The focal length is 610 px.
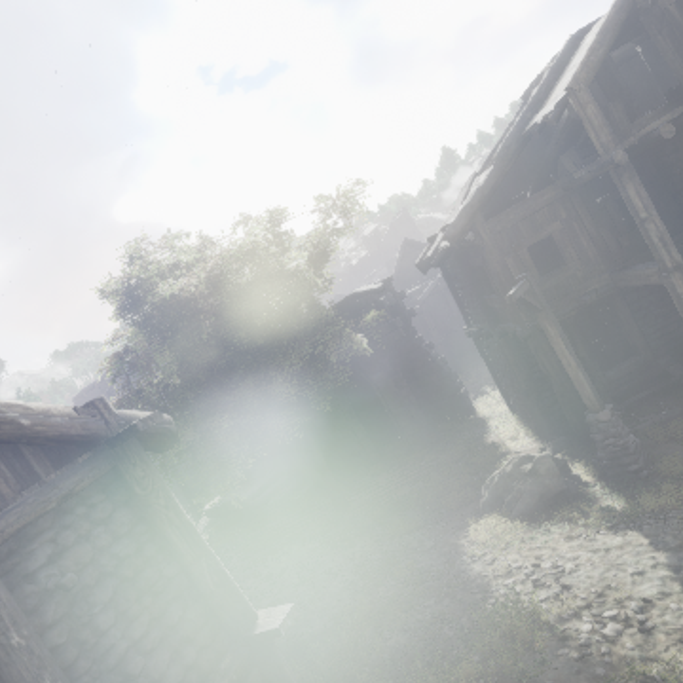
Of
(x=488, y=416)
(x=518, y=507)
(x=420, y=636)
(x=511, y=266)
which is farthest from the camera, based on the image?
(x=488, y=416)

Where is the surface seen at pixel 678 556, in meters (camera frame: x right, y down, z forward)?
(5.60, 3.67, 11.01)

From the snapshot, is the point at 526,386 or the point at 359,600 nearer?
the point at 359,600

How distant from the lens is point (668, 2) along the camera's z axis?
44.6ft

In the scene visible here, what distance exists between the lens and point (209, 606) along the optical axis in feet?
23.4

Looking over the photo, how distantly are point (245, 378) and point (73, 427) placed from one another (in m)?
11.0

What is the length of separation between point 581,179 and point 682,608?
970 cm

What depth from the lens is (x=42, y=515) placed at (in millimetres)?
5889

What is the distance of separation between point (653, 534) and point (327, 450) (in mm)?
16296

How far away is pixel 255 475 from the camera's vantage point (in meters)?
28.5

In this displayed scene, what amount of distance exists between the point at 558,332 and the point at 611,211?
4244mm

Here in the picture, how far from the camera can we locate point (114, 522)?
6.62 metres

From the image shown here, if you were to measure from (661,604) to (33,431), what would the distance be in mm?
9693

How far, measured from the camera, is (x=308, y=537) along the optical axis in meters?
19.1

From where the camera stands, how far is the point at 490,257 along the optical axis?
54.6ft

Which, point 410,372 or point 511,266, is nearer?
point 511,266

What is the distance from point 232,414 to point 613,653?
10.5 metres

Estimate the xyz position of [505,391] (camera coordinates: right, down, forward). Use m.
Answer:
(5.44, 1.76, 21.57)

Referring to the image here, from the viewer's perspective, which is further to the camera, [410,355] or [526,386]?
[410,355]

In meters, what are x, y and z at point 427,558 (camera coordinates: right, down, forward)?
(1.96, 5.18, 14.67)

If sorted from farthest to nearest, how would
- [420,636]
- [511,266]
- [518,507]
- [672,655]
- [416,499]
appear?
[416,499]
[511,266]
[518,507]
[420,636]
[672,655]

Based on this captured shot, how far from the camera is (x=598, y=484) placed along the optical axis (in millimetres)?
14729

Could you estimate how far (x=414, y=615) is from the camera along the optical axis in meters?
12.5
